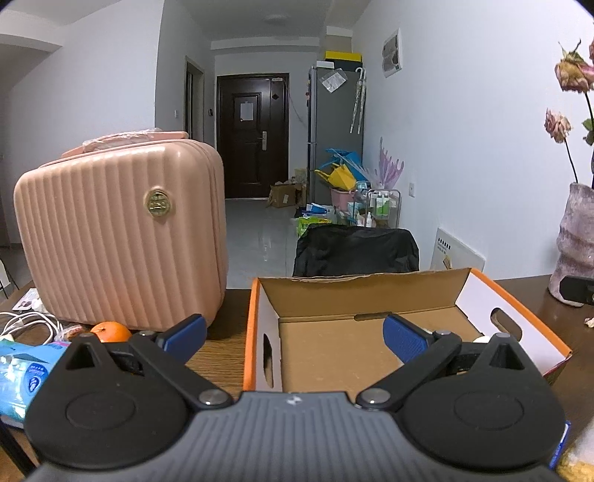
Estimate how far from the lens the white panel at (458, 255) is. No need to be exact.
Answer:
4 ft
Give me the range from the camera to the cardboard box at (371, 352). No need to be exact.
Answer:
1 ft
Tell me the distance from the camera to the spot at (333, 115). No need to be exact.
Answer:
8 ft
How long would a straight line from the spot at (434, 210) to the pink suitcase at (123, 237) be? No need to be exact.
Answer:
5 ft
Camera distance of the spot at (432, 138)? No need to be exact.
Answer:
4 ft
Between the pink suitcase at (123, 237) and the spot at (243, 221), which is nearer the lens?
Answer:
the pink suitcase at (123, 237)
